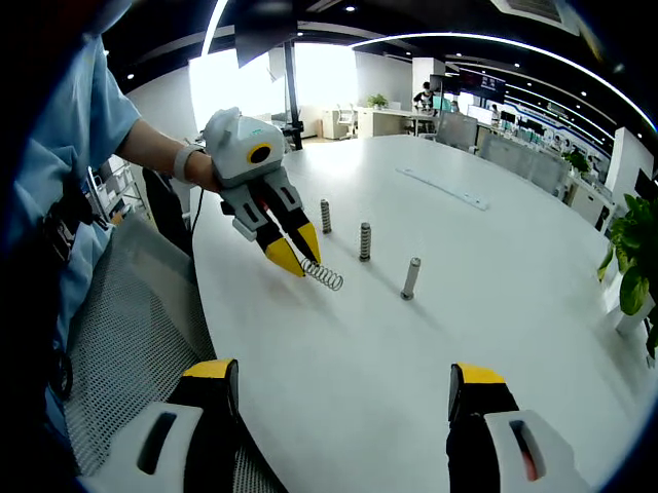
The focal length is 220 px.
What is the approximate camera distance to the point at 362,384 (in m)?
0.186

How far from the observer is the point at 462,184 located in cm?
52.9

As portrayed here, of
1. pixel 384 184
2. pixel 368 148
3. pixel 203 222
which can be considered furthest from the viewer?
pixel 368 148

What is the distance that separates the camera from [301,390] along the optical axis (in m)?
0.183

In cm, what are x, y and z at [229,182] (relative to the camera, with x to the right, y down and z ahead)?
(-11.4, -8.3, 19.7)

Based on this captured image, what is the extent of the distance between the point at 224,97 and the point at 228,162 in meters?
4.398

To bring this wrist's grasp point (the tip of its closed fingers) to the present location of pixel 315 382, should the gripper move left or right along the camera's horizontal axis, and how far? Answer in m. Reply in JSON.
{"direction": "left", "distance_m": 0.027}

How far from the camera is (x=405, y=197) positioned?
1.496 ft

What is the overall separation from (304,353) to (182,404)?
0.147m

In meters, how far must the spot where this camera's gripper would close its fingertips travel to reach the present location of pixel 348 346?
0.097

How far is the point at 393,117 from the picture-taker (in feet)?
10.602

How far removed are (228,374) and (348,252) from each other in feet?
0.808

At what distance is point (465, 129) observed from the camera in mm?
1764

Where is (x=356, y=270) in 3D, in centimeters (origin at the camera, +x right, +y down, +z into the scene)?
(2.4, 1.2, 29.9)

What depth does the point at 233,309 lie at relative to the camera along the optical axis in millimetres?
255

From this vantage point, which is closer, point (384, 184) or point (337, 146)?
point (384, 184)

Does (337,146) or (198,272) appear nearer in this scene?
(198,272)

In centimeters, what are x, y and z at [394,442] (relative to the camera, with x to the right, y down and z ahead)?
(5.0, 16.1, 14.0)

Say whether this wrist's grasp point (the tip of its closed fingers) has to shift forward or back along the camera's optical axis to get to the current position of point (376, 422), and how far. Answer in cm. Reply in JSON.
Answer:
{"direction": "forward", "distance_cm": 3.1}

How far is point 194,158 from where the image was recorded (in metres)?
0.210

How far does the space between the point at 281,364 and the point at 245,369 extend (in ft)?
0.135

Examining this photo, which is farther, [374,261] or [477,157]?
[477,157]

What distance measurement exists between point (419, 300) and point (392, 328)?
55 mm

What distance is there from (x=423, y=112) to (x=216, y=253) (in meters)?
4.451

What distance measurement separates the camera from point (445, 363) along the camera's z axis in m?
0.193

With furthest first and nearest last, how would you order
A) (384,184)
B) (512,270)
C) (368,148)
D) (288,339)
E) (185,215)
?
(185,215) → (368,148) → (384,184) → (512,270) → (288,339)

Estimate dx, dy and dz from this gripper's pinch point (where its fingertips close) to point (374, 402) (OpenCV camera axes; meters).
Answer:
(0.030, 0.070, 0.046)
